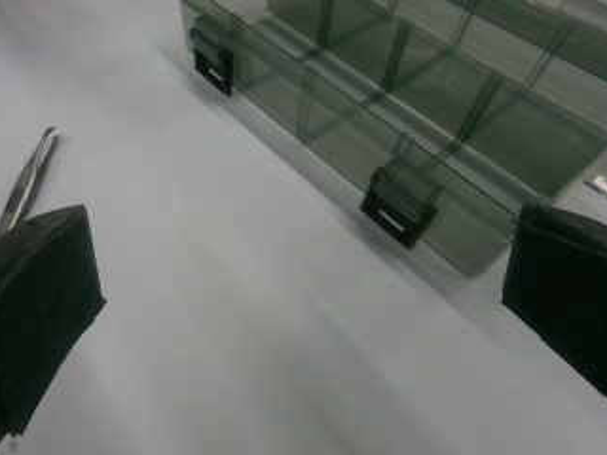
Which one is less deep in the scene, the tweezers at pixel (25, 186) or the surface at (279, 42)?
The tweezers at pixel (25, 186)

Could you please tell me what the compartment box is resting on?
A pale, flat surface.

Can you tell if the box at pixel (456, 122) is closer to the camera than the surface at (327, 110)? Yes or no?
No

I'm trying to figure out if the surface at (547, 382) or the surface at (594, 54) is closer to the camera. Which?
The surface at (547, 382)

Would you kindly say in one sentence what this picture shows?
It shows a close view from a gripper of a see-through compartment box and metal tweezers on a pale surface.

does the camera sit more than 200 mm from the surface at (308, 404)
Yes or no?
No

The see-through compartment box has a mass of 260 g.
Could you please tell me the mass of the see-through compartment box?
The see-through compartment box has a mass of 260 g.

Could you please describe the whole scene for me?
A clear, greenish-grey plastic box with divided compartments and black latches sits on a pale, plain surface. A pair of metal tweezers lies at the left side, partly hidden. Two dark gripper fingers reach in from the left and right edges of the view.

